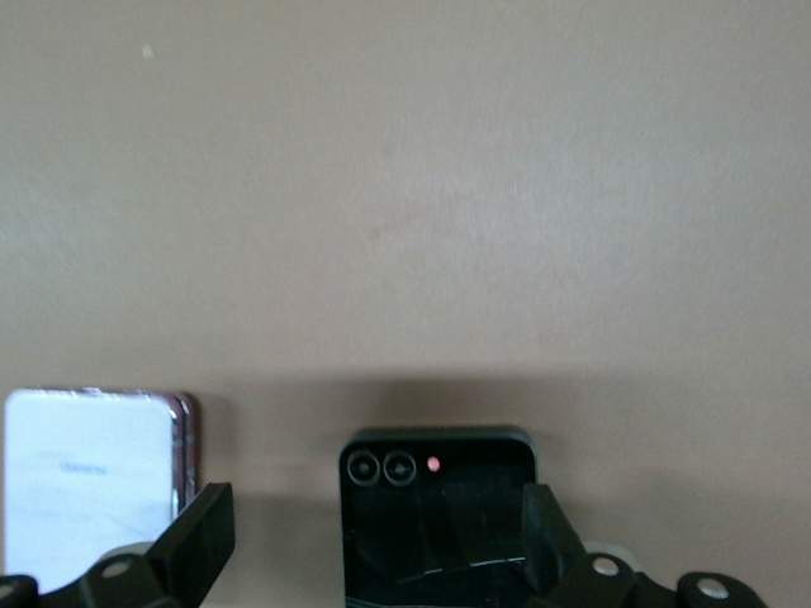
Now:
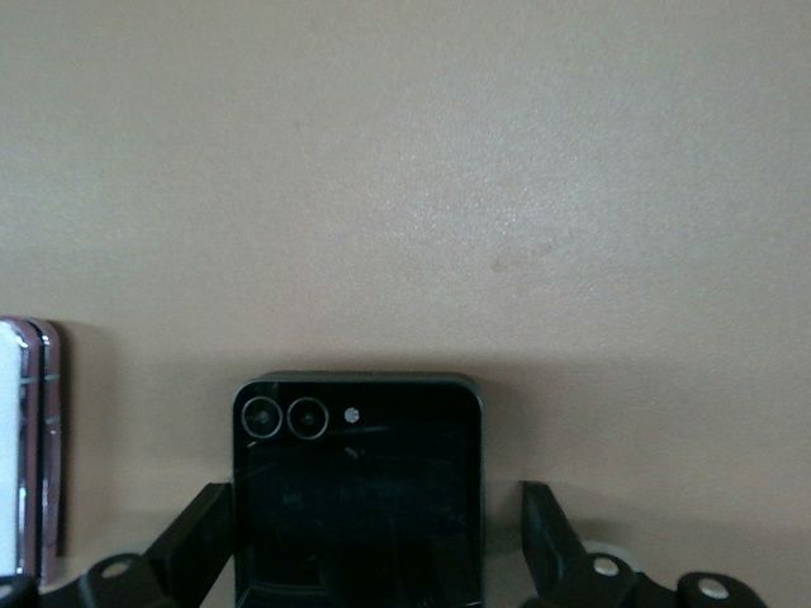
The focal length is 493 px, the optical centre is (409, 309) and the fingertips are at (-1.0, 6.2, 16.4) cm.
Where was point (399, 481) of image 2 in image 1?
[472, 512]
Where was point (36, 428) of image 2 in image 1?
[182, 477]
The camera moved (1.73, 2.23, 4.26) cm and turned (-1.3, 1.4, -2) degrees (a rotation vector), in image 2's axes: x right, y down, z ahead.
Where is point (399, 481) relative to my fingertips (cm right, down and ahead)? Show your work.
In image 1: (472, 512)
Lens distortion: small
With the camera's turn undone = (472, 512) rotated by (1.3, -1.4, 2) degrees = (452, 500)
Parallax in x = 452 - 399 = 53 px
Pixels from centre = 452 - 409 = 43 px
Depth = (focal length * move right - pixels from centre * move ahead) / parallax = (493 * 1.73 - 43 * 4.26) / 53 = (852.89 - 183.18) / 53 = 669.71 / 53 = 12.6 cm
Right of the camera = (x - centre x) * depth / focal length = (399 - 409) * 12.6 / 493 = -0.3 cm
Down from the camera = (y - centre y) * depth / focal length = (481 - 309) * 12.6 / 493 = 4.4 cm
Offset = (right, down, depth) - fingertips = (-0.3, 4.4, 12.6) - (-1.0, 6.2, 16.4) = (0.7, -1.8, -3.8) cm
Would closing now pinch that exact spot? no
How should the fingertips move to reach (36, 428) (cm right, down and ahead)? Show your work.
In image 1: (182, 477)
Lens distortion: small
With the camera's turn undone = (182, 477) rotated by (1.3, -1.4, 2) degrees = (163, 458)
Parallax in x = 163 - 36 = 127 px
Pixels from centre = 163 - 409 = -246 px
Depth = (focal length * move right - pixels from centre * move ahead) / parallax = (493 * 1.73 - (-246) * 4.26) / 127 = (852.89 - (-1047.96)) / 127 = 1900.85 / 127 = 15.0 cm
Right of the camera ≈ -11.5 cm
Down from the camera ≈ 3.7 cm
Offset = (right, down, depth) - fingertips = (-11.5, 3.7, 15.0) - (-1.0, 6.2, 16.4) = (-10.5, -2.5, -1.4) cm
Would closing now pinch that exact spot? no
